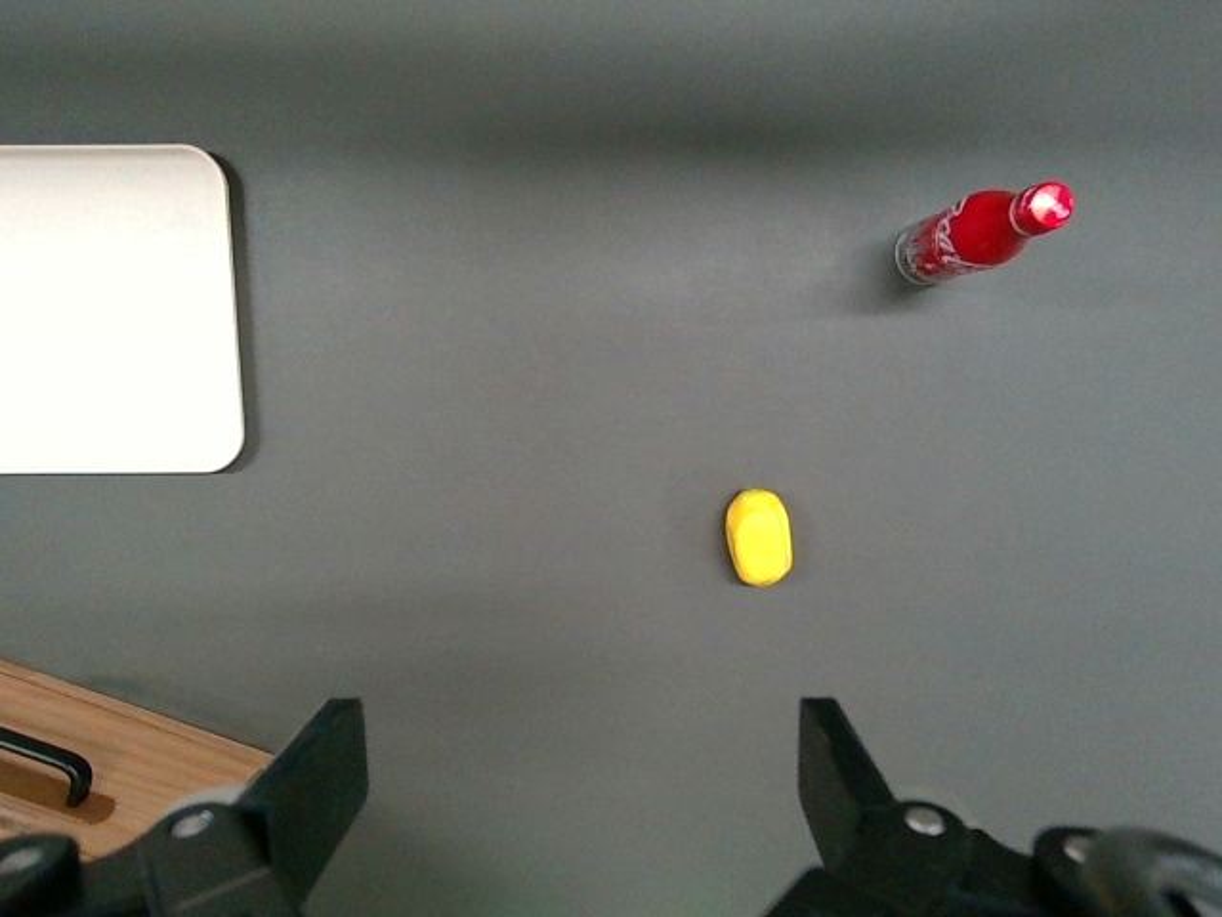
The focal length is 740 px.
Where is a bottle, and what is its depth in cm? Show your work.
Position in the image: (978, 234)
Opposite edges: (968, 198), (1001, 263)
Size in pixels = √((1001 − 968)² + (263 − 198)²) = 73 px
Real size ≈ 4.9 cm
Distance = focal length × real size / size in pixels = 740 × 4.9 / 73 = 49.7 cm
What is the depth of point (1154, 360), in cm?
61.1
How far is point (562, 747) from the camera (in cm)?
65.5
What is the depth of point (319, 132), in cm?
58.9
